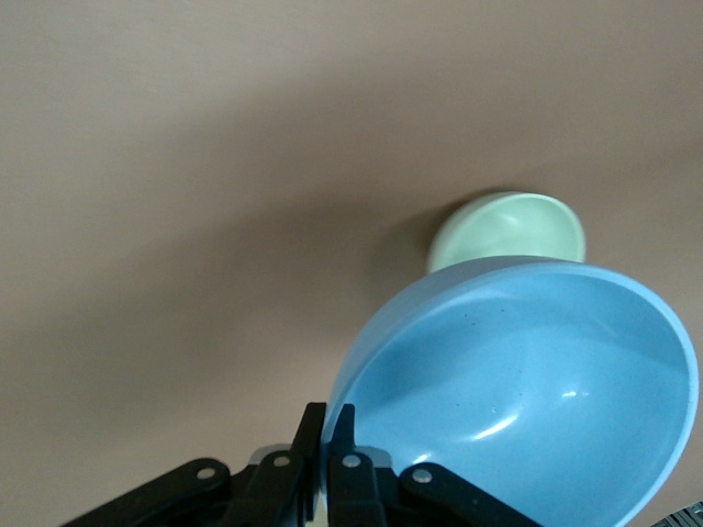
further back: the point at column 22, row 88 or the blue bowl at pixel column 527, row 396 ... the point at column 22, row 88
